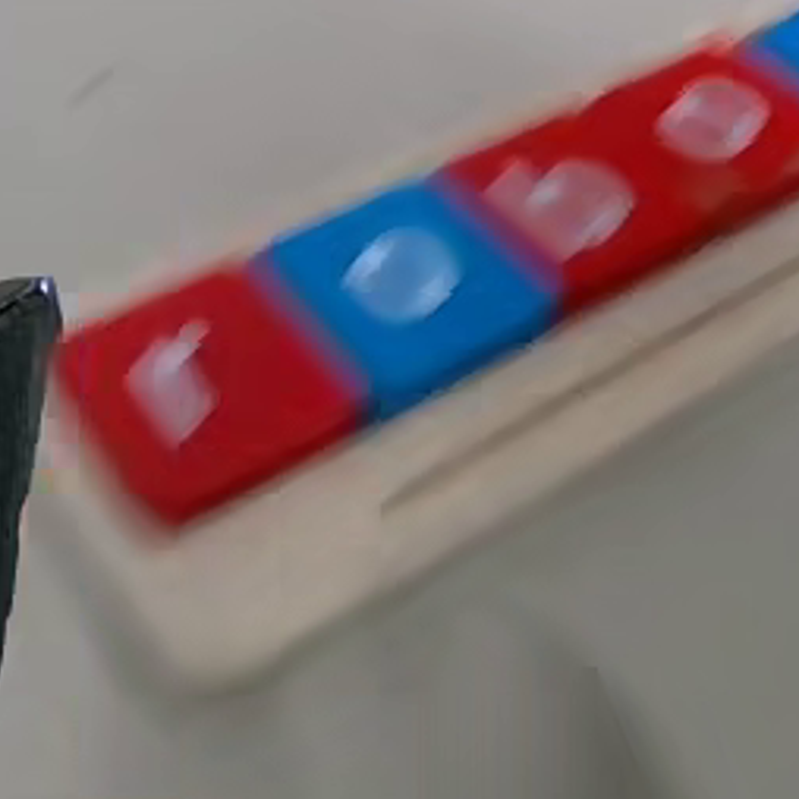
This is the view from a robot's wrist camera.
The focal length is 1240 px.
(1) Suppose a gust pushed the blue square tile at (404, 275) leftward in the camera's view. Would that bring it nearer to the red tile at (202, 391) side to side?
Solution: Yes
(2) Suppose the robot picks up the blue square tile at (404, 275), then the red tile at (202, 391). Which way does its hand move between the picks, right or left?
Solution: Left
